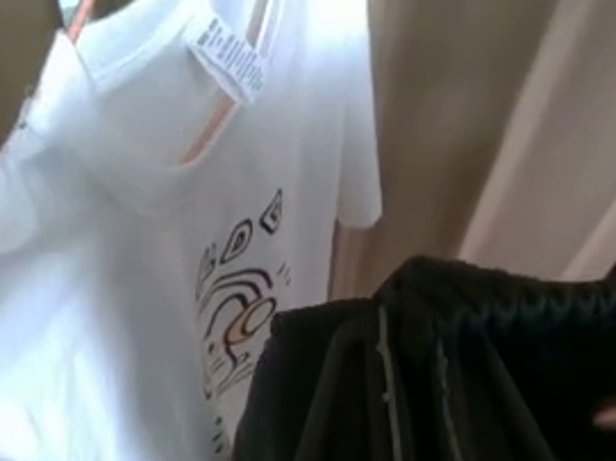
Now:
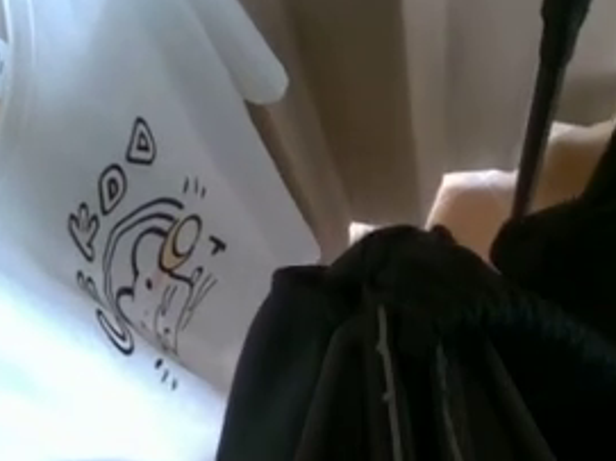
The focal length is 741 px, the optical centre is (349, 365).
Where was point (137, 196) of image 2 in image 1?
[249, 259]
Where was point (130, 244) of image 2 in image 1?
[220, 301]
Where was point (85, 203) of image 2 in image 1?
[215, 243]
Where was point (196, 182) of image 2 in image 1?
[288, 270]
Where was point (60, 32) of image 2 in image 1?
[271, 88]
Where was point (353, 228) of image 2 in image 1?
hidden
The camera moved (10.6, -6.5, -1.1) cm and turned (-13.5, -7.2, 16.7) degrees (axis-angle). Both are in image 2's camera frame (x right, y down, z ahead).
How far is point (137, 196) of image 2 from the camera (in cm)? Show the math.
Same point in image 1: (249, 259)
Lens distortion: small
Corrected for the turn = (249, 259) rotated by (13.5, 7.2, -16.7) degrees = (285, 98)
Parallax in x = 285 − 137 = 148 px
Pixels from centre = 285 − 349 = -64 px
Depth = (focal length × move right − pixels from centre × move ahead) ÷ parallax = (741 × 10.6 − (-64) × (-1.1)) ÷ 148 = (7854.6 − 70.4) ÷ 148 = 7784.2 ÷ 148 = 52.6 cm
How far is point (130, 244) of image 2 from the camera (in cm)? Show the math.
Same point in image 1: (220, 301)
Lens distortion: small
Corrected for the turn = (220, 301) rotated by (13.5, 7.2, -16.7) degrees = (271, 151)
Parallax in x = 271 − 130 = 141 px
Pixels from centre = 271 − 349 = -78 px
Depth = (focal length × move right − pixels from centre × move ahead) ÷ parallax = (741 × 10.6 − (-78) × (-1.1)) ÷ 141 = (7854.6 − 85.8) ÷ 141 = 7768.8 ÷ 141 = 55.1 cm
